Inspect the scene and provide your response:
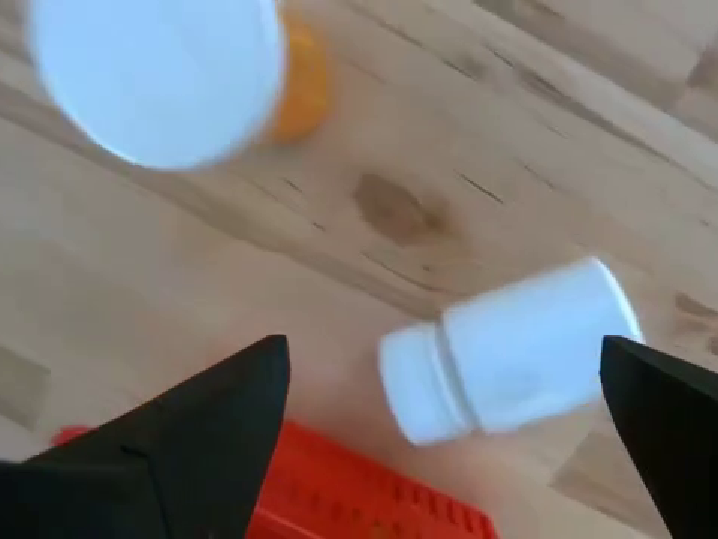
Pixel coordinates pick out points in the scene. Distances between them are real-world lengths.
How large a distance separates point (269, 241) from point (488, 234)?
7.4 cm

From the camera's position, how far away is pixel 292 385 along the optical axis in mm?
186

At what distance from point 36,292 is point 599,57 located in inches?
8.25

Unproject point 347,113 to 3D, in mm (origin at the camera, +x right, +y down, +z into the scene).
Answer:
(-3, -49, 154)

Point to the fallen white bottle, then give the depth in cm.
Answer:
(510, 367), 13.0 cm

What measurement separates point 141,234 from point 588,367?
152 mm

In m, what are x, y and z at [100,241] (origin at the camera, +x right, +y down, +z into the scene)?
(-0.090, -0.010, 0.181)

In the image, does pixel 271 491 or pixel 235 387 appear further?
pixel 271 491

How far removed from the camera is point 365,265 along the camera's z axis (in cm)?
16.7

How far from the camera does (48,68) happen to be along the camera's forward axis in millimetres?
96

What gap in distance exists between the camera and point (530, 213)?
15.3cm

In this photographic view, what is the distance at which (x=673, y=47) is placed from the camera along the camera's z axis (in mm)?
133

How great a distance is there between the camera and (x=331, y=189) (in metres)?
0.162

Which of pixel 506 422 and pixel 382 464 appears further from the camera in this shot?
pixel 382 464

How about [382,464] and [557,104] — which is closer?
[557,104]

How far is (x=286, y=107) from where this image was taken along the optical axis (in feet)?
0.421

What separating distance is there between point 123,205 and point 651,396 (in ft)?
0.552

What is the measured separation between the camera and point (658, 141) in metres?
0.141
